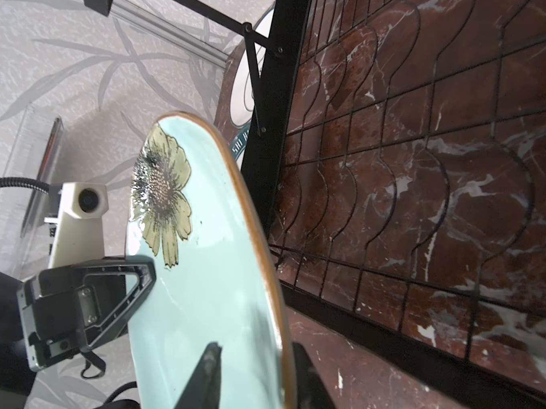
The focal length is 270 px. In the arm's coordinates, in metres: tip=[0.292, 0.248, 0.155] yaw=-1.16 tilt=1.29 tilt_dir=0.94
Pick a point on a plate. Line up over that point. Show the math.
Plate: pixel (213, 299)
Going straight down, the gripper lands at: (469, 360)
Error right in the image ≈ -0.049 m
Error up in the image ≈ 0.025 m
Image right, in the arm's axes = (cos(yaw), sin(yaw)) = (cos(-1.16), sin(-1.16)) = (0.399, -0.917)
Image up, in the arm's axes = (-sin(yaw), cos(yaw)) = (0.917, 0.399)
Move = error right × image right + error up × image up = -0.049 × (0.399, -0.917) + 0.025 × (0.917, 0.399) = (0.003, 0.055) m
Goal = tip + move = (0.292, 0.248) + (0.003, 0.055) = (0.295, 0.303) m
Distance to move = √(0.003² + 0.055²) = 0.055 m
Lined up to begin with (within 0.02 m)? 0.055 ≥ 0.02, so no
